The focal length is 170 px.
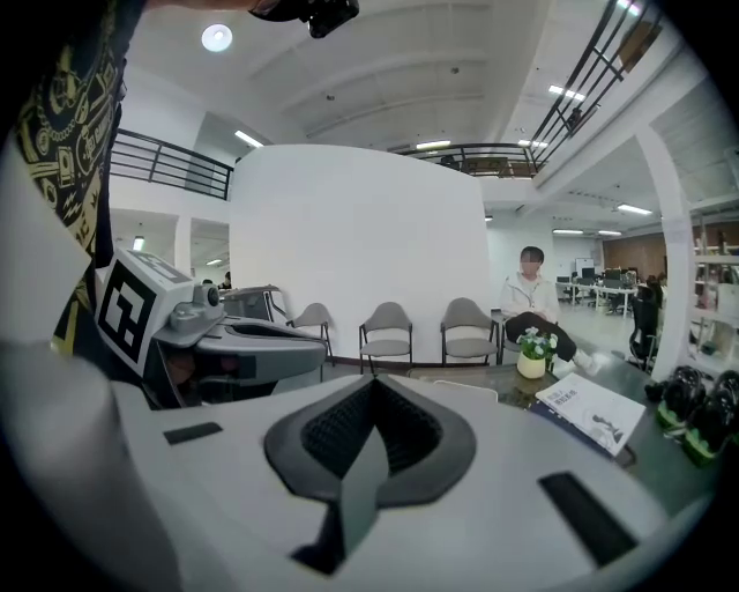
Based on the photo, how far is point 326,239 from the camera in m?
2.021

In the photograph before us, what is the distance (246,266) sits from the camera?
8.267 ft

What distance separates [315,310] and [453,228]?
5.998 ft

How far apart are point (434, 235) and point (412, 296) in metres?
0.665

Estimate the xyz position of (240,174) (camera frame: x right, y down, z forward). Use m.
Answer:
(-2.570, -2.280, 2.488)

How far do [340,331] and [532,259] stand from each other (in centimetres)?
213.9

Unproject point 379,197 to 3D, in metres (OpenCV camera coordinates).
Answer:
(0.056, -1.048, 1.782)

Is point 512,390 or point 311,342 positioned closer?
point 311,342

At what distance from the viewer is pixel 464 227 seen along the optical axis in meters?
1.571

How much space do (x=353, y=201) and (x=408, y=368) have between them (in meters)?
2.010

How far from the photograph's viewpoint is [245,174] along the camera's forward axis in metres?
2.440

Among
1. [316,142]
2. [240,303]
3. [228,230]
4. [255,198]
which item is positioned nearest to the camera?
[240,303]

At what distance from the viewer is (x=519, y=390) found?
0.472m

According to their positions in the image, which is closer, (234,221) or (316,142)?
(234,221)

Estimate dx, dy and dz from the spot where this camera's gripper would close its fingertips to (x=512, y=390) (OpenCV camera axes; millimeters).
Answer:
(504, 300, 377)

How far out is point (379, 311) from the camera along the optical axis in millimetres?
1846

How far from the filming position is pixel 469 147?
2.690 metres

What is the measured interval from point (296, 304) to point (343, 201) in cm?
145.9

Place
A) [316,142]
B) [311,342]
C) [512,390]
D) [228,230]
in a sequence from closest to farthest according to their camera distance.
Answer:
1. [311,342]
2. [512,390]
3. [228,230]
4. [316,142]

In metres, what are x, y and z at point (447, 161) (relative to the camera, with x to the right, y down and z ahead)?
(1.680, -3.011, 3.286)

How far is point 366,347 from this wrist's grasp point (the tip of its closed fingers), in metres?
1.552

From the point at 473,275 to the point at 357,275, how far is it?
1.229 m

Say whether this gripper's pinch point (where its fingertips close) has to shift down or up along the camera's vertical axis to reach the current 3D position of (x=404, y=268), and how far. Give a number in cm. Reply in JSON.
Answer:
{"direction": "up", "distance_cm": 29.8}

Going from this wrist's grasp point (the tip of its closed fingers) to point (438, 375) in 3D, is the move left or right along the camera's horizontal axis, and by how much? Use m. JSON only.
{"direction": "right", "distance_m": 0.277}

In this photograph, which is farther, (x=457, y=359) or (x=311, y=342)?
(x=457, y=359)

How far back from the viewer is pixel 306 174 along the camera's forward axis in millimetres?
2029

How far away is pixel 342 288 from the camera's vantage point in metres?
2.016
